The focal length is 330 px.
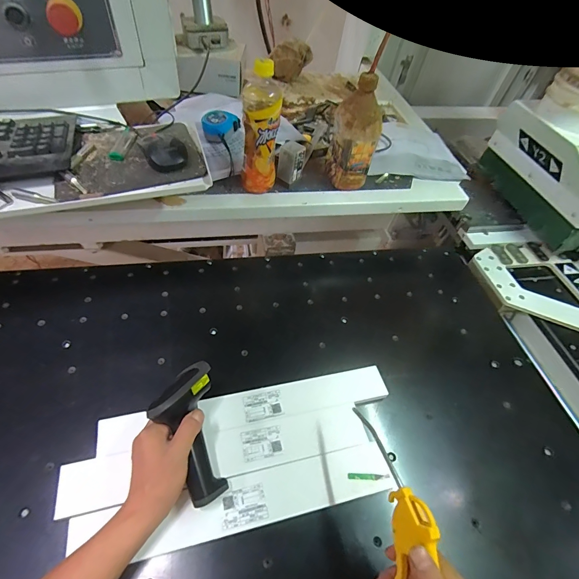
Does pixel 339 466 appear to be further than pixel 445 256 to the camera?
No

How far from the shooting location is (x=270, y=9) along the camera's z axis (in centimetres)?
182.0

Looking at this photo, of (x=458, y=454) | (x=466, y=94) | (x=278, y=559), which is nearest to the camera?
(x=278, y=559)

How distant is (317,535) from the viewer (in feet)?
1.482

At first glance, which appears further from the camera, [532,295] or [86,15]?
[532,295]

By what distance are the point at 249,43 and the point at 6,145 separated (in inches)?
80.10

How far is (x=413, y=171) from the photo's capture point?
74.6cm

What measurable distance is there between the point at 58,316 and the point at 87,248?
476mm

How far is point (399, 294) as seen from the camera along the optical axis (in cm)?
70.7

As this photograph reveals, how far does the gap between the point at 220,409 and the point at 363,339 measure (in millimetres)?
291

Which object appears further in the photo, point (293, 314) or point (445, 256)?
point (445, 256)

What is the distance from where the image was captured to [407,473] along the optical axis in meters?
0.514

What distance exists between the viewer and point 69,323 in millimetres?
576

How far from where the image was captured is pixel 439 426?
1.806 feet

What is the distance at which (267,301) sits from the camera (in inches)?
25.80

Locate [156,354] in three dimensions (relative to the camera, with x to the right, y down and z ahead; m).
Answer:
(-0.230, 0.111, 0.559)

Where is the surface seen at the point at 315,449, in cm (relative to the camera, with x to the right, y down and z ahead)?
(3.4, 22.8, 48.7)

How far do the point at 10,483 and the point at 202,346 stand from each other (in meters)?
0.313

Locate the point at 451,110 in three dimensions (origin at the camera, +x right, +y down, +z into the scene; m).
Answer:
(0.674, -0.754, 1.443)

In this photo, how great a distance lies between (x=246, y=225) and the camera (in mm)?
1021

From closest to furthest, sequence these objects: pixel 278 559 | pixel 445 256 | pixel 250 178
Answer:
1. pixel 278 559
2. pixel 250 178
3. pixel 445 256

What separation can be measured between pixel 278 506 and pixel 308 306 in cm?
33.9

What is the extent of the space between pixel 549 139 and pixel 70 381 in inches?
39.78
